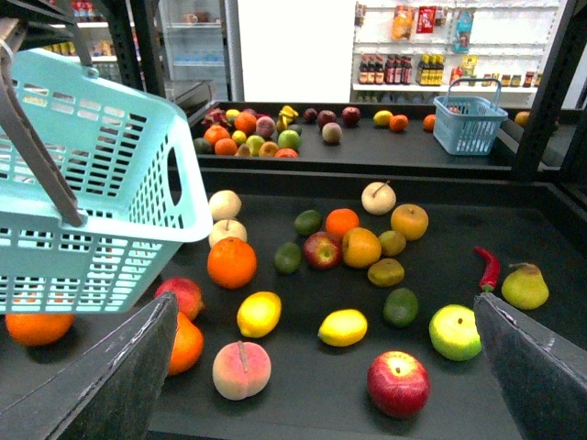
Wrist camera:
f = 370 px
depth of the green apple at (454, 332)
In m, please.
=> Estimated at 0.577 m.
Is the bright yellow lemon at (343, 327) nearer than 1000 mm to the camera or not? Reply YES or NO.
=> YES
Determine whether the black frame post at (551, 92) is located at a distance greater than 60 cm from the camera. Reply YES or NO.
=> YES
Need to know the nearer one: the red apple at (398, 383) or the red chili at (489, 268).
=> The red apple.
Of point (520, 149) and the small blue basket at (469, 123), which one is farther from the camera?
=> The small blue basket at (469, 123) is more distant.
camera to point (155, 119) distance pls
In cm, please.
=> That's 54.3 cm.
